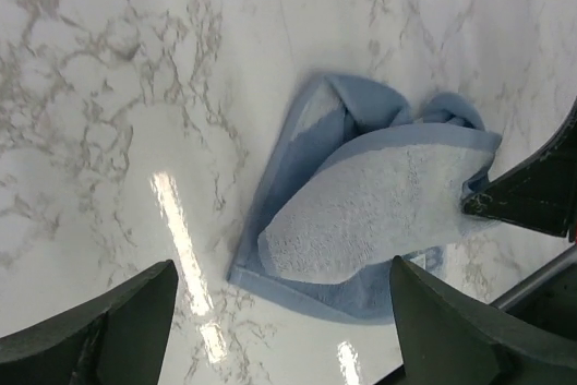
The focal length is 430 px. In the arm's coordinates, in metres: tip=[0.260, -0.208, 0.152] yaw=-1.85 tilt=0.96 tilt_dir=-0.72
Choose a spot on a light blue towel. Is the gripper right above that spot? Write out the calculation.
Light blue towel: pixel (348, 124)
Spot straight below the gripper: (165, 237)
Error right in the picture: about 0.137 m
Error up in the picture: about 0.080 m
Picture right, in the arm's axes = (cos(yaw), sin(yaw)) = (cos(-1.85), sin(-1.85)) = (-0.276, -0.961)
Picture up, in the arm's axes = (-sin(yaw), cos(yaw)) = (0.961, -0.276)
Move = error right * picture right + error up * picture up = 0.137 * (-0.276, -0.961) + 0.080 * (0.961, -0.276) = (0.039, -0.154) m
New position = tip + move = (0.260, -0.208) + (0.039, -0.154) = (0.299, -0.362) m
Length of the move = sqrt(0.039^2 + (-0.154)^2) = 0.159 m
Lined up (within 0.02 m)? 0.159 >= 0.02, so no
